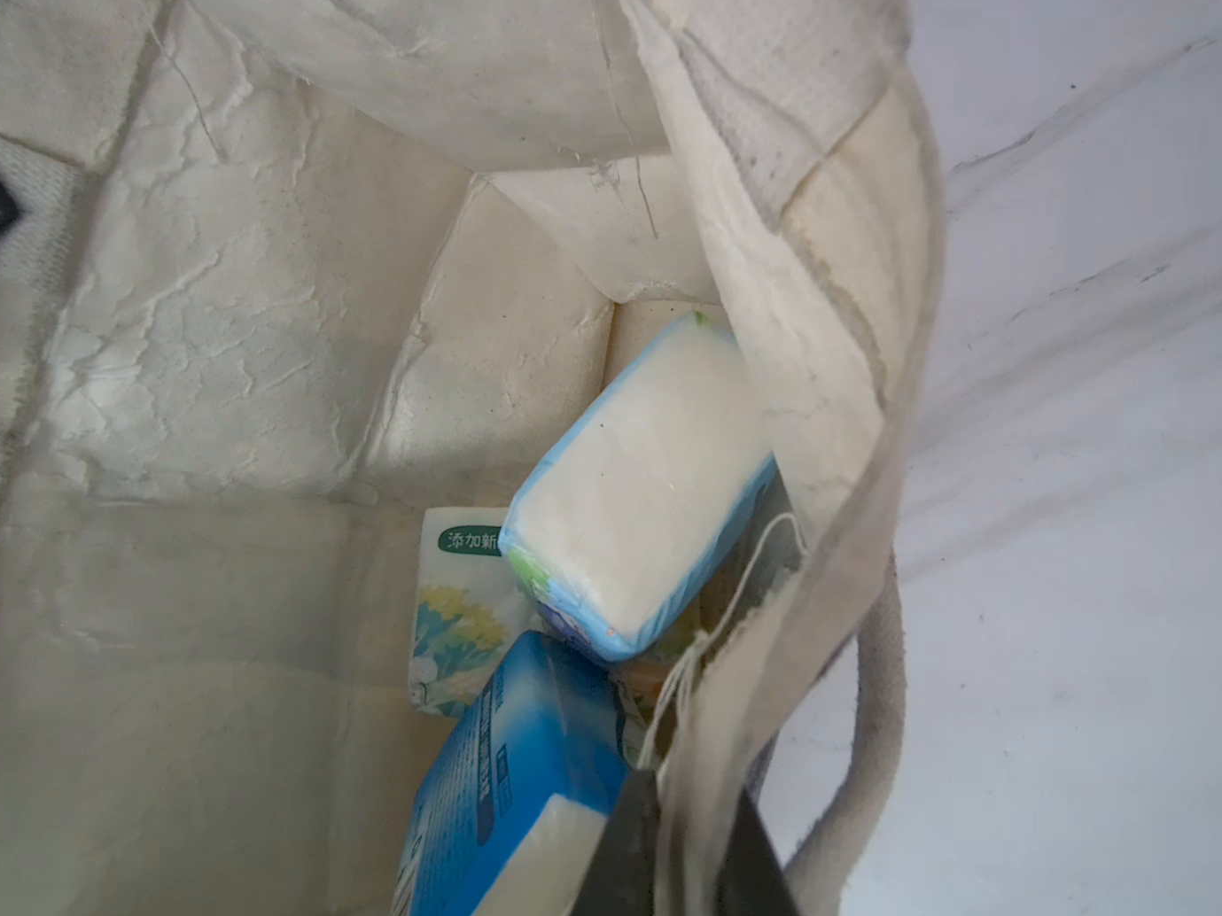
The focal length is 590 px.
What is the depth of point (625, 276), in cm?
26.4
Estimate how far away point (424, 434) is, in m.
0.249
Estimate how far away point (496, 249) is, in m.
0.252
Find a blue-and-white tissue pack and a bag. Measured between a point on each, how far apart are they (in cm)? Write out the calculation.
Blue-and-white tissue pack: at (630, 508), depth ≈ 17.1 cm
Bag: at (364, 184), depth ≈ 19.9 cm
Difference in the image plane ≈ 13.4 cm
Depth difference = 19.9 − 17.1 = 2.8 cm
Distance = √(difference in the image plane² + depth difference²) = √(13.4² + 2.8²) = 13.7 cm
